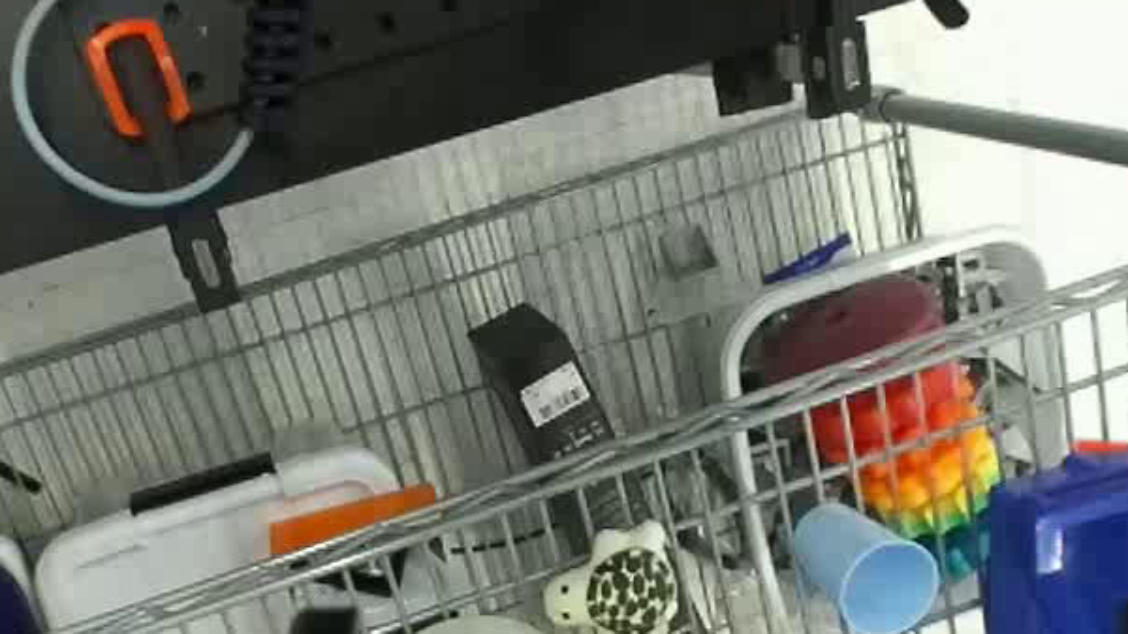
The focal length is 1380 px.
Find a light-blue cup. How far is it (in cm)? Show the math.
Location: (865, 567)
Opposite edges: (794, 536), (926, 611)
Apparent span = sqrt((926 - 794)^2 + (611 - 536)^2) = 152 px
Real span: about 7.8 cm
Depth = focal length * real span / apparent span = 1380 * 7.8 / 152 = 70.8 cm
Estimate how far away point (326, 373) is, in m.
1.360
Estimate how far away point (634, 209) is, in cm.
135.7
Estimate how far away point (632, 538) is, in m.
0.680
